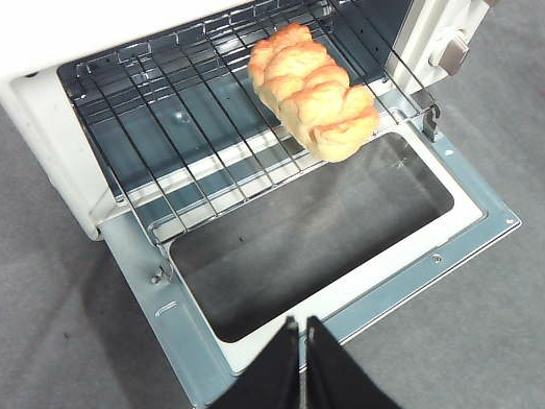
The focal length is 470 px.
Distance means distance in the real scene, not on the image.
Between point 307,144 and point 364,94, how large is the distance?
2.05 inches

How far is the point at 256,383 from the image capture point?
0.277ft

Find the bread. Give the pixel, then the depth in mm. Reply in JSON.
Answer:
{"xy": [312, 90], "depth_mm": 319}

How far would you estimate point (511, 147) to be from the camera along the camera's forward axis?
18.59 inches

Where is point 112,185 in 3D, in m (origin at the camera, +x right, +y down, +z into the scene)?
(-0.117, -0.014, 0.358)

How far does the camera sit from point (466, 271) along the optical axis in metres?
0.403

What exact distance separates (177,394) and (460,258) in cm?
23.3

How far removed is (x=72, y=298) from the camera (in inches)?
14.37

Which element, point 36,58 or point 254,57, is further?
point 254,57

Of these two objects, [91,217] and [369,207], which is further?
[369,207]

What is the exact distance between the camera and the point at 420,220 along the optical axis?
1.385 ft

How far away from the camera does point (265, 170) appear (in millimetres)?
385

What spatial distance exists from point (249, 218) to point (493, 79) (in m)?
0.320

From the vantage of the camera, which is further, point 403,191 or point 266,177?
point 403,191

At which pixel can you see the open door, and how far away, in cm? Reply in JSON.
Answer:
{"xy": [464, 232], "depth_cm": 37.2}

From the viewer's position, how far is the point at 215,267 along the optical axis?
1.266ft

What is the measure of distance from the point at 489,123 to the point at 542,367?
0.246m

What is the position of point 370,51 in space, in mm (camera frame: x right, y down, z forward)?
(86, -133, 413)

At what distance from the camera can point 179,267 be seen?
0.382 metres
